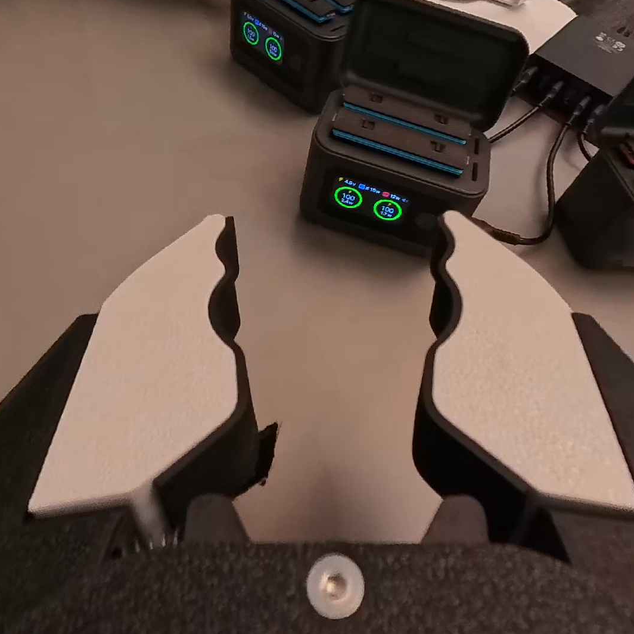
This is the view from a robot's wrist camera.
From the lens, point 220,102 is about 25.9 centimeters away.
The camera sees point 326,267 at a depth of 21.7 centimeters.
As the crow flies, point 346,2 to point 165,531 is 25.7 centimeters.
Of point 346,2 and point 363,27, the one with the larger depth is point 346,2.
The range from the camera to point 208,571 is 5.6 centimeters.
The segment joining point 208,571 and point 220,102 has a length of 25.6 centimeters.
